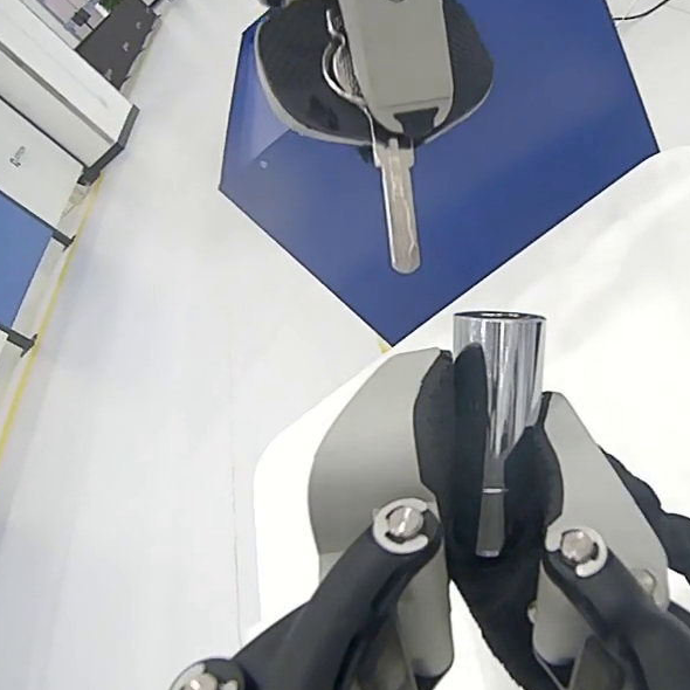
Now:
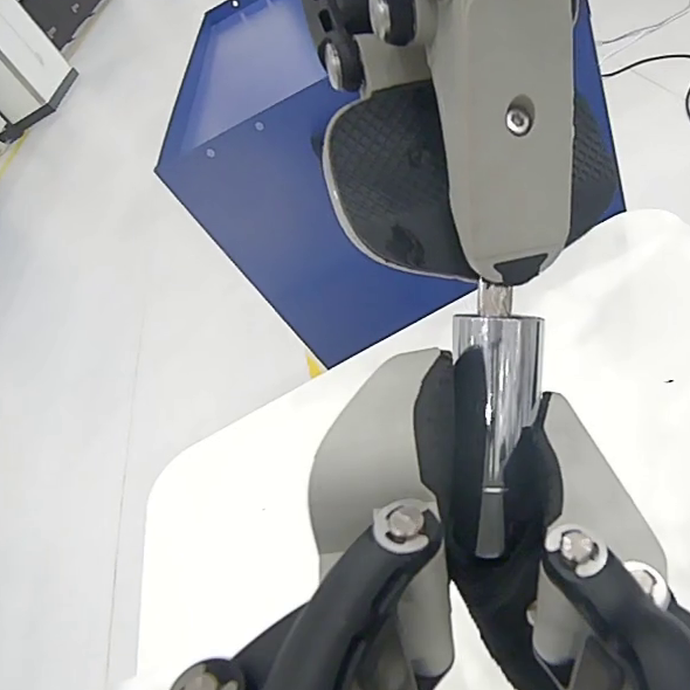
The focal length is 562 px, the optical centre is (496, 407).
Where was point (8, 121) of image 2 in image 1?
[85, 164]
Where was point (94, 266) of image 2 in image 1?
[180, 287]
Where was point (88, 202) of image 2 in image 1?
[166, 229]
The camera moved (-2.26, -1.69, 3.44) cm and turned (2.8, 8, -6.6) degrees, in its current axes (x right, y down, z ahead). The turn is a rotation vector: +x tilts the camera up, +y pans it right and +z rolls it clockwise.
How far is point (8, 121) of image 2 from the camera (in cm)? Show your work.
In image 1: (85, 164)
Lens distortion: too large to triangulate
Depth by eye ≈ 474.7 cm
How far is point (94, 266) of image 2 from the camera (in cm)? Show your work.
In image 1: (180, 287)
Lens distortion: too large to triangulate
Depth by eye ≈ 255.4 cm
